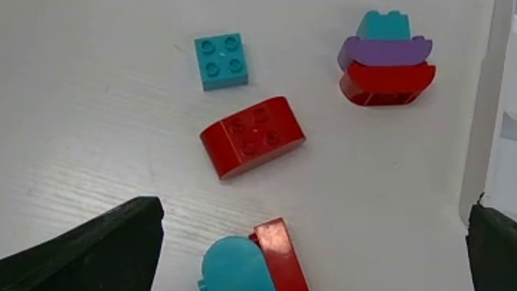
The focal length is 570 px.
is the red rounded brick @ (x=251, y=136) farther than 50 centimeters from the gripper fingertips, measured straight-line? Format: JSON

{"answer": false}

Which side of the frame must the teal square brick @ (x=221, y=61) be shifted toward so it is in line with the gripper? Format: JSON

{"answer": "right"}

The red rounded brick @ (x=251, y=136) doesn't move. Which direction in the frame, up or down, does the teal square brick @ (x=221, y=61) have to travel to reach it? Format: JSON

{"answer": "down"}

